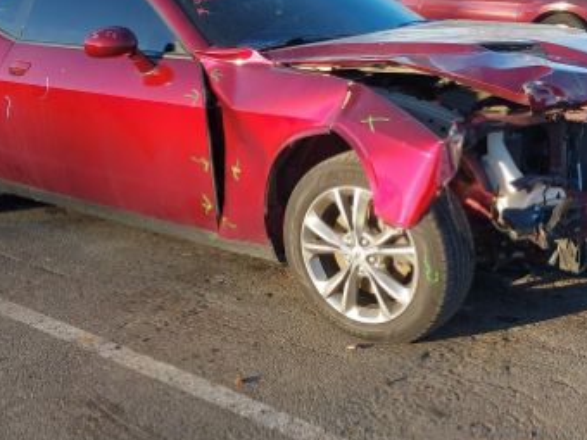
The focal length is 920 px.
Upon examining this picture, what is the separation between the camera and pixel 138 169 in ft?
14.5

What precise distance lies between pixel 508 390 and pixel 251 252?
52.6 inches

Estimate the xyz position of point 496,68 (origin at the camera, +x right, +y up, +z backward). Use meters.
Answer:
(0.79, 0.59, -3.55)

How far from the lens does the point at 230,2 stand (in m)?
4.48

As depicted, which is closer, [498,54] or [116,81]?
[498,54]

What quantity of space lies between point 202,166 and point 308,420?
138cm

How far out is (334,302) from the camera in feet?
12.7

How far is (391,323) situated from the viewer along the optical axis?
370 centimetres

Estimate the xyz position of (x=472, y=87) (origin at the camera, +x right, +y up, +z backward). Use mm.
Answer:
(687, 512, -3503)

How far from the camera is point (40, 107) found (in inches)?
189

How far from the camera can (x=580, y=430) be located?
310cm

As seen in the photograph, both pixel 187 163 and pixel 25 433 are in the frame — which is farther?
pixel 187 163

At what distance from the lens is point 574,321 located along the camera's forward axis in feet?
12.9

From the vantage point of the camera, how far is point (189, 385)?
3.53m

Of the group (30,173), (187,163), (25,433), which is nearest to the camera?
(25,433)

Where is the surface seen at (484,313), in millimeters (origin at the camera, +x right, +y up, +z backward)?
(834, -406, -4029)

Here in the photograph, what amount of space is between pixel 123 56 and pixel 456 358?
2027mm

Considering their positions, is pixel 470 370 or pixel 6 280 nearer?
pixel 470 370

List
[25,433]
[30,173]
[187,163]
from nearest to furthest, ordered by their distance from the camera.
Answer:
1. [25,433]
2. [187,163]
3. [30,173]

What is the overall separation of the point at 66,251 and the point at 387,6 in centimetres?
225

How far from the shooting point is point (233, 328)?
400cm

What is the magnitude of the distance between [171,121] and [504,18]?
6337 millimetres

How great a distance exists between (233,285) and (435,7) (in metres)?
6.28
